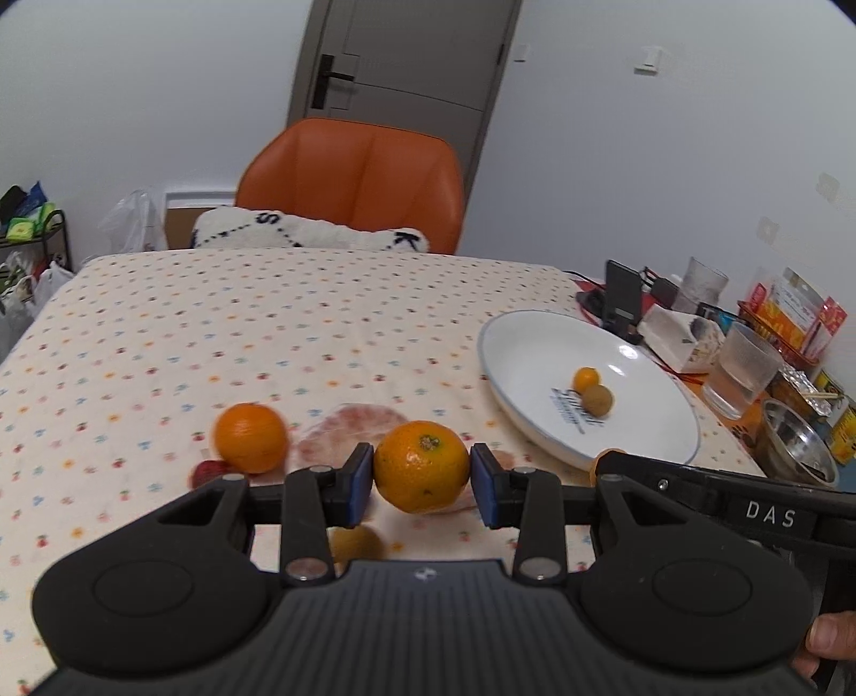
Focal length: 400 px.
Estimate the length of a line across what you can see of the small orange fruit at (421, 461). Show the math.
Actual size: about 3.5 cm
Endpoints: (421, 421), (421, 513)
Apparent size = 513 - 421 = 92 px
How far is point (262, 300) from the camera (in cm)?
35.7
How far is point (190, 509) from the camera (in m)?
0.077
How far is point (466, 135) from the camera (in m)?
1.606
